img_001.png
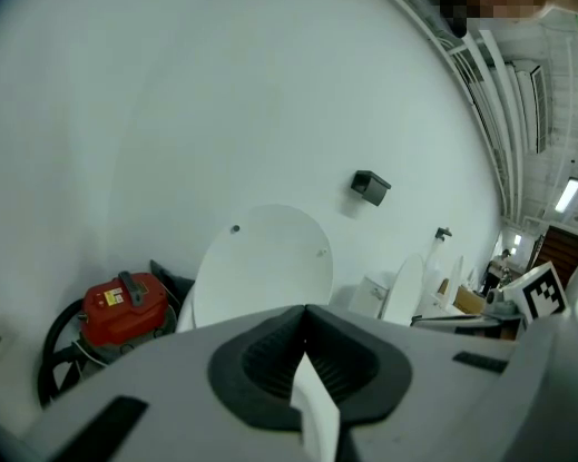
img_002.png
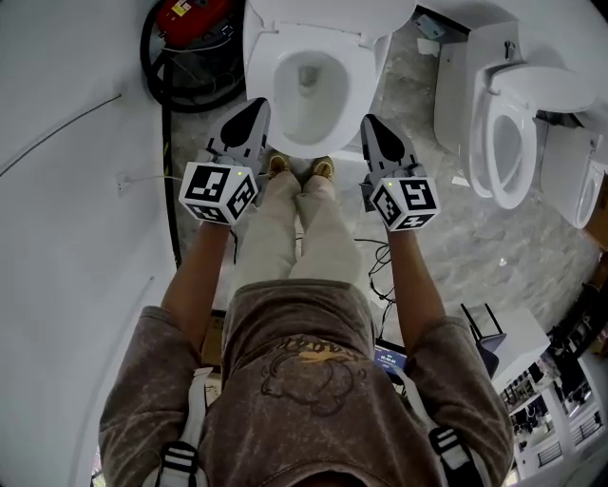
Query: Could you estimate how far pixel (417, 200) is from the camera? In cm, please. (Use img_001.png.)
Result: Seen from the camera, pixel (417, 200) lies at a depth of 99.2 centimetres.
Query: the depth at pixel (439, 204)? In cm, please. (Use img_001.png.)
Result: In camera coordinates, pixel (439, 204) has a depth of 110.2 centimetres.
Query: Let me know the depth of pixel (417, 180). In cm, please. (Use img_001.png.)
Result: Pixel (417, 180) appears at a camera distance of 93.8 centimetres.
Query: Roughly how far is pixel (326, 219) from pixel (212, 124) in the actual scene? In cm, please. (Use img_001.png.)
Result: The distance separating pixel (326, 219) and pixel (212, 124) is roughly 65.6 centimetres.
